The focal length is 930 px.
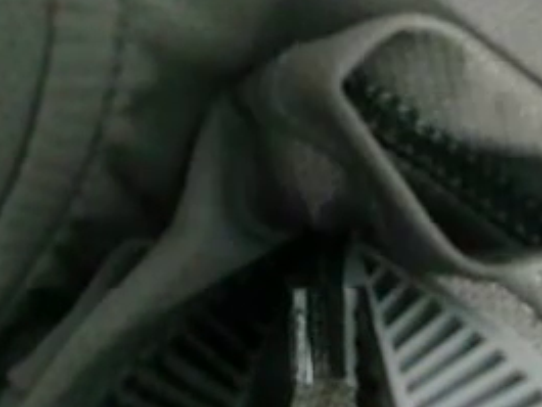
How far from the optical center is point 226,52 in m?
0.102

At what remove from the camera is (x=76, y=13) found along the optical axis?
0.096 m

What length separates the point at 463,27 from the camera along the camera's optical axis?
97mm

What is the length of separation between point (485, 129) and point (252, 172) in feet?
0.089

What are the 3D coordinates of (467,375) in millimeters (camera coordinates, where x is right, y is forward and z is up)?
(20, 94, -17)

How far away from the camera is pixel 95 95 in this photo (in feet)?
0.328

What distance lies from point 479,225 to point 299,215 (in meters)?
0.021

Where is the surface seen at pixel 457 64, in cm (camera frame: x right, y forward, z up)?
(2.0, 9.7, 1.5)

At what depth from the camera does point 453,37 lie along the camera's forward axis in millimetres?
95

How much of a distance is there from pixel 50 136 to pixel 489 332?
5.1 cm

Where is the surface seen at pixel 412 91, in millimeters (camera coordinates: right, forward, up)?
(15, 101, 12)

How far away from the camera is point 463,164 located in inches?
4.11

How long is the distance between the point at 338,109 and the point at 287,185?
0.014 metres

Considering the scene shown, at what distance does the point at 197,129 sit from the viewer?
0.106 metres

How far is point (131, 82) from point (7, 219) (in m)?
0.020

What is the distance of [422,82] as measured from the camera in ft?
0.327

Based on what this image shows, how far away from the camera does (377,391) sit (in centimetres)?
10.2
